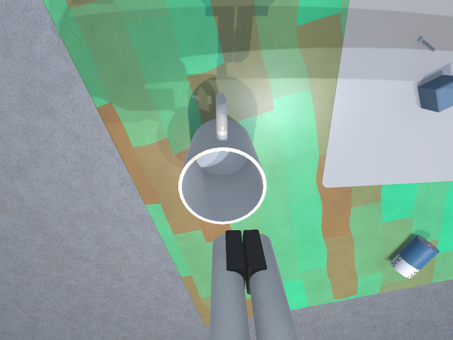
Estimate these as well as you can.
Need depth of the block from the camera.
approximately 252 millimeters
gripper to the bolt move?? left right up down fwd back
214 millimeters right, 97 millimeters up, 189 millimeters forward
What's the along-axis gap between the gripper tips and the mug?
approximately 186 millimeters
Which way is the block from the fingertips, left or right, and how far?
225 millimeters right
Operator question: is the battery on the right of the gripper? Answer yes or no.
yes
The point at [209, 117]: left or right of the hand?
left
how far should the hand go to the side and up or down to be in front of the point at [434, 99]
228 millimeters right, 42 millimeters up
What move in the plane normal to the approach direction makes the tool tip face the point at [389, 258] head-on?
275 millimeters right, 224 millimeters down
